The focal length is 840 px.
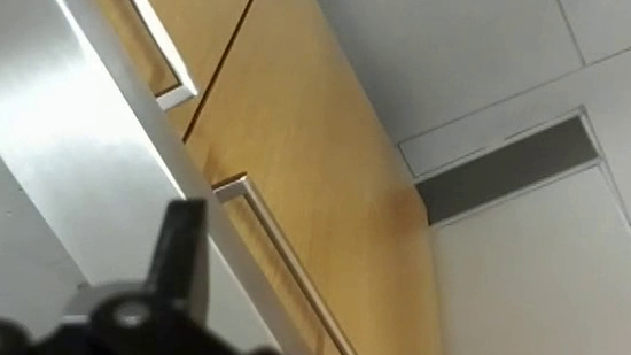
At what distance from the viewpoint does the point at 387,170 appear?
3.958 ft

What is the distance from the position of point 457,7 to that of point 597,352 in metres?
0.549

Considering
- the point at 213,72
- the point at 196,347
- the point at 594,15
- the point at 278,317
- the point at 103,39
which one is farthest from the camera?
the point at 594,15

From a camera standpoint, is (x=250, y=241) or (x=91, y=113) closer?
(x=91, y=113)

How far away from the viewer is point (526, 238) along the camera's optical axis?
1.203 m

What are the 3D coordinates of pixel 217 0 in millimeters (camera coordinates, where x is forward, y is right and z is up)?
(732, -87, 156)

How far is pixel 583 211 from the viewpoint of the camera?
118.8 centimetres

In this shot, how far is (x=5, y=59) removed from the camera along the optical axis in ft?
1.339

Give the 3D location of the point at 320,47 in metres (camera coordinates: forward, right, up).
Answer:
(1.125, 0.006, 0.175)

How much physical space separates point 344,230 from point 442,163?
593mm

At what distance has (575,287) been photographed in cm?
108.1

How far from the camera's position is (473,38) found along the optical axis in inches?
50.81

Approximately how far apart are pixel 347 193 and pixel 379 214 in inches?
4.92

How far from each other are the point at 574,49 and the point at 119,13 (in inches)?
37.78

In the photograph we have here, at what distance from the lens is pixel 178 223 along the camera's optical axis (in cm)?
14.3

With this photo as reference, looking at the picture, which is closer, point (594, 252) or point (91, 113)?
point (91, 113)

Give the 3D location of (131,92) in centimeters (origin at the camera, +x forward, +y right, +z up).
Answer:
(42.6, -9.5, 4.4)

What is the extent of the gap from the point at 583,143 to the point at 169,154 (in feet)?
3.253

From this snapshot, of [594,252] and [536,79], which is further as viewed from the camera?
[536,79]

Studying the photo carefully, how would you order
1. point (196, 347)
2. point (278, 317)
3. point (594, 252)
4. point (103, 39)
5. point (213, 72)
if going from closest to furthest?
point (196, 347) < point (103, 39) < point (278, 317) < point (213, 72) < point (594, 252)

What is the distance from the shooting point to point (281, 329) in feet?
1.625

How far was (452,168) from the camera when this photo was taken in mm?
1391

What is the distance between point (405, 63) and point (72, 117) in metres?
0.944
